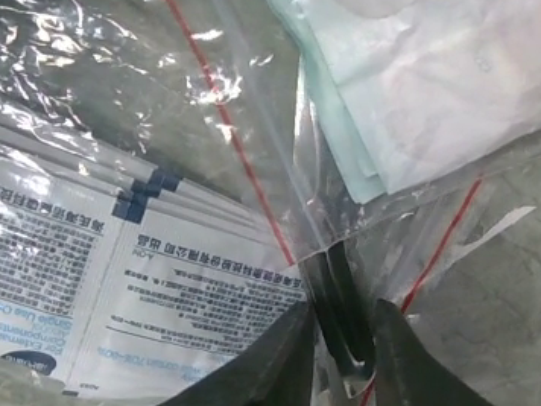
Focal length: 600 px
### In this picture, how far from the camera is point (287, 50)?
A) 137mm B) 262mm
A

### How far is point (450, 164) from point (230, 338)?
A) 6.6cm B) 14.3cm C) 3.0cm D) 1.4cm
A

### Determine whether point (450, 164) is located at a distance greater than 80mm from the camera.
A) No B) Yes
B

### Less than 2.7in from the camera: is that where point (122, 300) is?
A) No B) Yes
A

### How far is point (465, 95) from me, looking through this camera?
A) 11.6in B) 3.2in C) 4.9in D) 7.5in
C

